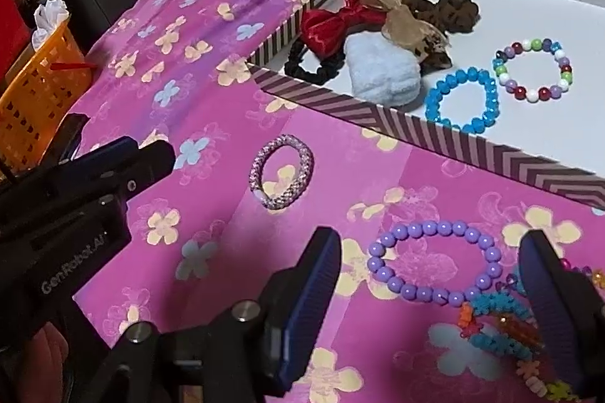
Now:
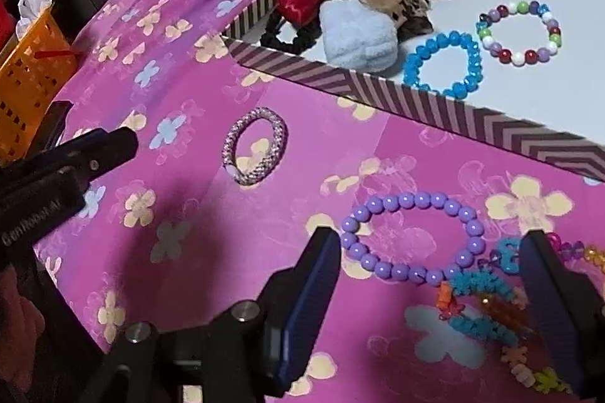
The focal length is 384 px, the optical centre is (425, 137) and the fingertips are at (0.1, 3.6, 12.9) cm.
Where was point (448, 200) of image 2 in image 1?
[468, 228]
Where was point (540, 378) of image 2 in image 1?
[551, 389]
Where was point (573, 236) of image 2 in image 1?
[582, 261]
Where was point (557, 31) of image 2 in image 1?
[568, 69]
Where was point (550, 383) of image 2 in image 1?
[561, 393]
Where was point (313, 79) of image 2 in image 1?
[338, 110]
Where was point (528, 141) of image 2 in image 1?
[542, 175]
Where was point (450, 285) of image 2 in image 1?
[471, 305]
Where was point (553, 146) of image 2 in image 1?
[565, 180]
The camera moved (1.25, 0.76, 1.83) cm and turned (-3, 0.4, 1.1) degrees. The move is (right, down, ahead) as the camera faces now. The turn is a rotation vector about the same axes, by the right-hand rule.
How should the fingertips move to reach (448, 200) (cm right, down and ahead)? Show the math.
Same point in image 1: (468, 228)
Lens distortion: too large to triangulate
Depth ≈ 20.8 cm
Right of the camera = (x - centre x) * depth / focal length = (448 - 425) * 20.8 / 384 = 1.2 cm
Down from the camera = (y - centre y) * depth / focal length = (200 - 137) * 20.8 / 384 = 3.4 cm
From the fingertips = (right, down, depth) - fingertips = (1.2, 3.4, 20.8) - (0.1, 3.6, 12.9) = (1.1, -0.2, 7.9) cm
Between the fingers? no
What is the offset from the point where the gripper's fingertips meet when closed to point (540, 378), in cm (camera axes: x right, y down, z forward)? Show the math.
Same point in image 1: (551, 389)
Lens distortion: too large to triangulate
Depth ≈ 14.3 cm
Right of the camera ≈ 5.2 cm
Down from the camera ≈ 10.9 cm
From the fingertips = (right, down, depth) - fingertips = (5.2, 10.9, 14.3) - (0.1, 3.6, 12.9) = (5.1, 7.3, 1.4) cm
Between the fingers? no
